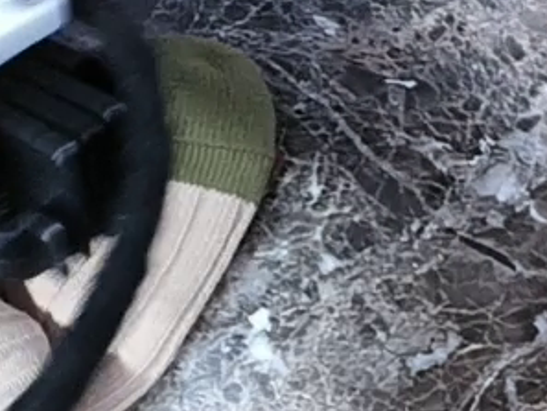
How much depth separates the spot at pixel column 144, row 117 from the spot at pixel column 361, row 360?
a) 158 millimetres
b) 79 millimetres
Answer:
b
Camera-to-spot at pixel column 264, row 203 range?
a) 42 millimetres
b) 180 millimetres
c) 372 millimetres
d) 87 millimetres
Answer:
b
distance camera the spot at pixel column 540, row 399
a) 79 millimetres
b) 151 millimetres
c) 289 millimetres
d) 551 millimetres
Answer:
b
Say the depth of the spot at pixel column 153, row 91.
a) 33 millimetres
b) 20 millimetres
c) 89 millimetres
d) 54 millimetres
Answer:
c
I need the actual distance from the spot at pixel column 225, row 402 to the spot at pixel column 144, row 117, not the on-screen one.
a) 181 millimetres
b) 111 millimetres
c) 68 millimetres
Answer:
b
